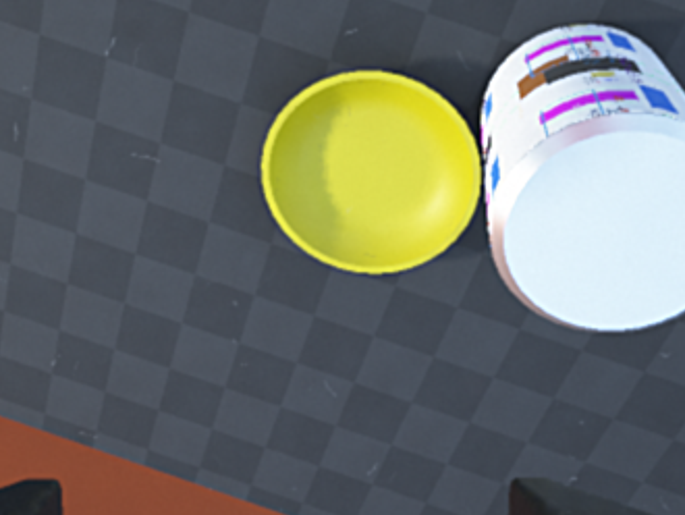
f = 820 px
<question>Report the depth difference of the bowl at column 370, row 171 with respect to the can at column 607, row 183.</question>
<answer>It's 12.2 cm deeper.</answer>
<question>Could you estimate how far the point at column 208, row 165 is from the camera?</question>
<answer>It's about 37.6 cm away.</answer>
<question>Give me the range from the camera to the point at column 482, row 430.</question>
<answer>Close to 43.1 cm.</answer>
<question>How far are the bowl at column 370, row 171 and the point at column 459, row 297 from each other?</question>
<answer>Around 7.8 cm, point to point.</answer>
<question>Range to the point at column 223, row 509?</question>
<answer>Approximately 82.5 cm.</answer>
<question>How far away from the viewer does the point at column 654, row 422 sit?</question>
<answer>41.5 cm or so.</answer>
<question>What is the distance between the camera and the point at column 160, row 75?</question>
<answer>Approximately 35.7 cm.</answer>
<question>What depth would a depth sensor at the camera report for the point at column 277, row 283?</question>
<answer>Somewhere near 40.2 cm.</answer>
